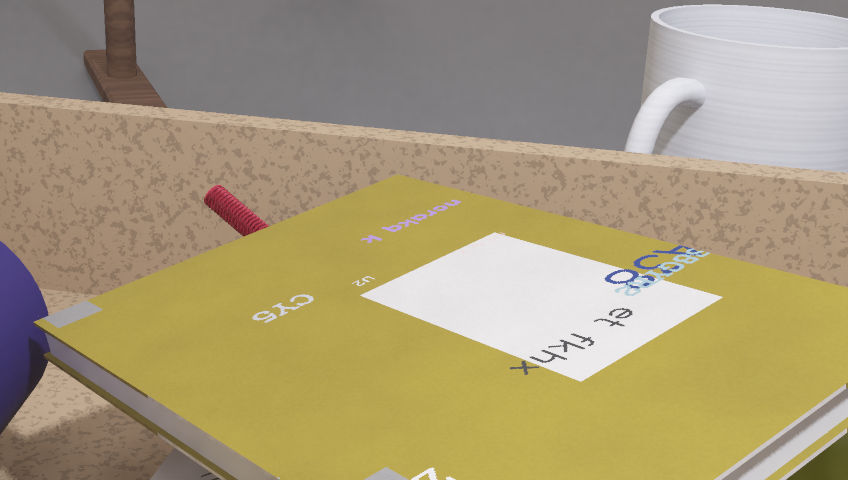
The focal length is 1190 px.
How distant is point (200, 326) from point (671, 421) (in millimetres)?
121

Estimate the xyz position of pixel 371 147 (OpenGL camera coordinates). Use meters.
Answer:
(-0.018, 0.032, -0.412)

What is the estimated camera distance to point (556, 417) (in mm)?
222

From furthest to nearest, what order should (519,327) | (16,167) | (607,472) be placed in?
(16,167) → (519,327) → (607,472)

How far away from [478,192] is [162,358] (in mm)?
165

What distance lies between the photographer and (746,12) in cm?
49.8

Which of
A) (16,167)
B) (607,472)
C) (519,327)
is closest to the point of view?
(607,472)

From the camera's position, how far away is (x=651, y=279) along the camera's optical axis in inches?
10.70

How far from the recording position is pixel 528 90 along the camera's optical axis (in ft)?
2.668

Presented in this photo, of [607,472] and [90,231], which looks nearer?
[607,472]

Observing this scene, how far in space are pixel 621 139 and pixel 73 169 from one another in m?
0.367

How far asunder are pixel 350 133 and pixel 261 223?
66 millimetres

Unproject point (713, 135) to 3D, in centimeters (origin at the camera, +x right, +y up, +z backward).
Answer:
(10.6, 3.8, -43.5)

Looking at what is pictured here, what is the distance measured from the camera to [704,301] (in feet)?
0.844

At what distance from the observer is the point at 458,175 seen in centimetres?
41.0

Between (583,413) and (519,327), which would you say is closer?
(583,413)

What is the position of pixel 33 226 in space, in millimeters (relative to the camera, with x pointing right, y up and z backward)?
(-147, 5, -447)

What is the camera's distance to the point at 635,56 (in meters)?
0.938

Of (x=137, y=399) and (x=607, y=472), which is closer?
(x=607, y=472)

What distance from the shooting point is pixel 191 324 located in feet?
0.941

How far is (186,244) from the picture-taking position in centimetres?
43.8

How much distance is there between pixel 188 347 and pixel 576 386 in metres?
0.095

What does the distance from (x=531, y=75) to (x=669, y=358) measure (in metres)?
0.637
